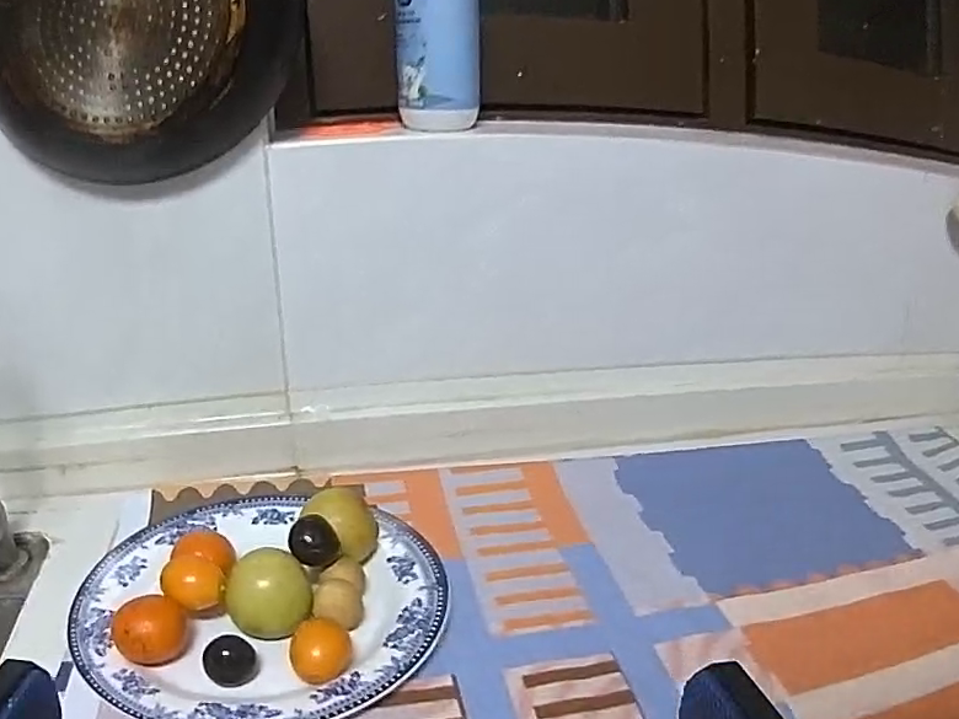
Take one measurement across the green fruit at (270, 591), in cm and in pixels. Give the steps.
Physical size ≈ 4.8 cm
Edges: (232, 622), (302, 566)
Size in pixels = √((302 − 232)² + (622 − 566)²) = 90 px
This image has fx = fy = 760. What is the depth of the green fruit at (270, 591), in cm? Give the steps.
Depth = focal length × physical size / size in pixels = 760 × 4.8 / 90 = 40.5 cm
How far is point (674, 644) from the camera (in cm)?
37.9
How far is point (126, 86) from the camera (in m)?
0.413
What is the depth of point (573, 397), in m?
0.572
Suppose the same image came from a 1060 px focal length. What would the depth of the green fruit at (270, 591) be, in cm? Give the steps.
Depth = focal length × physical size / size in pixels = 1060 × 4.8 / 90 = 56.5 cm
